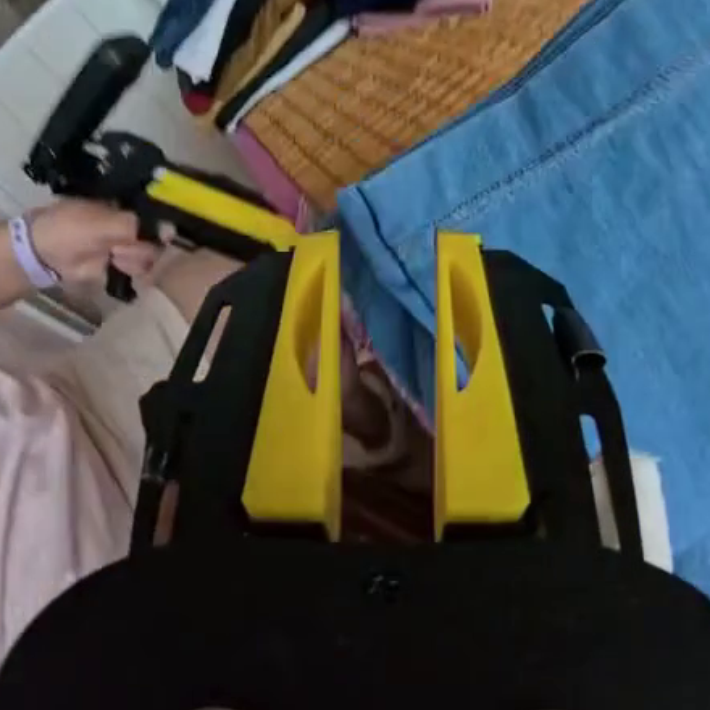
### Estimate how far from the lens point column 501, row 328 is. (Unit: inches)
Its depth is about 3.3 inches.

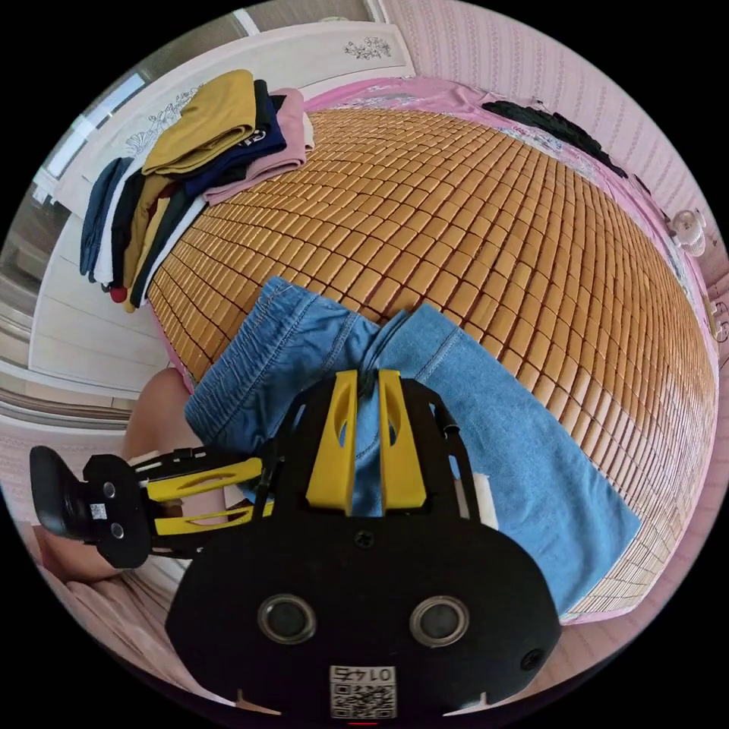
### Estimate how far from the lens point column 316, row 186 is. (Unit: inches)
Its depth is about 10.7 inches.

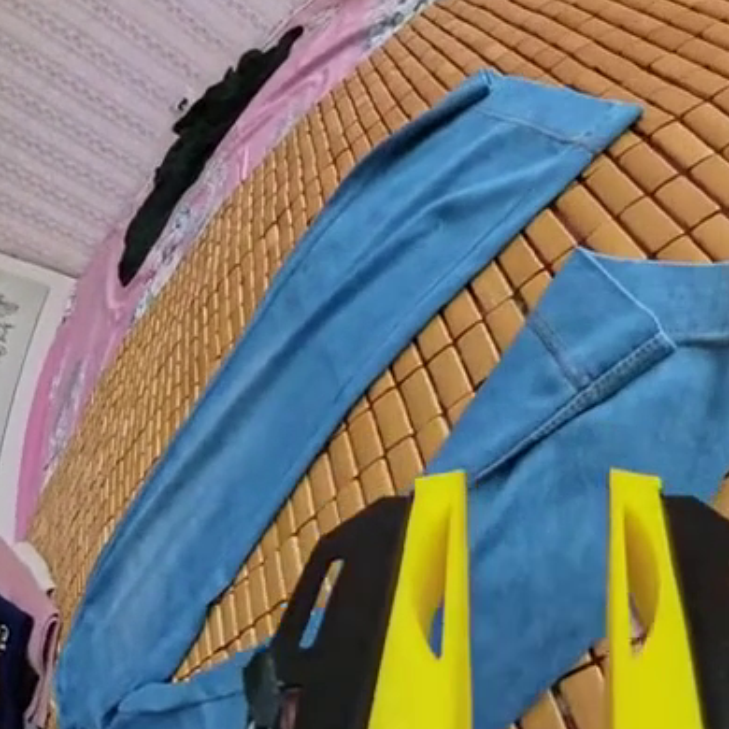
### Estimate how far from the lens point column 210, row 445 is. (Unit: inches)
Its depth is about 20.1 inches.

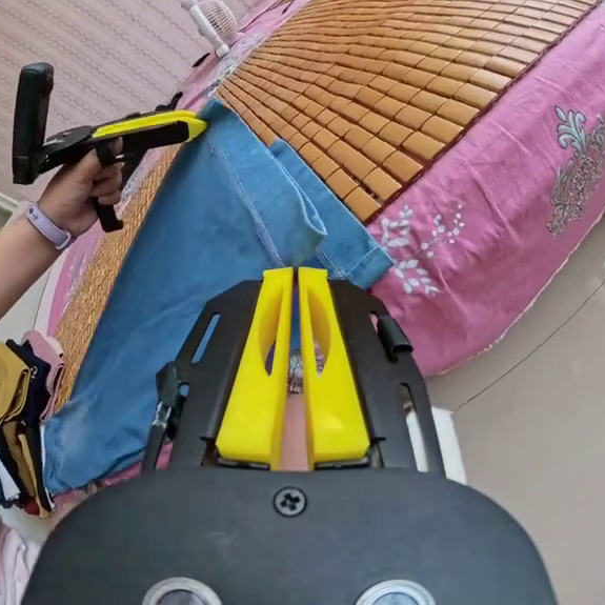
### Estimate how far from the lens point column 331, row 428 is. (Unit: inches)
Its depth is about 2.6 inches.

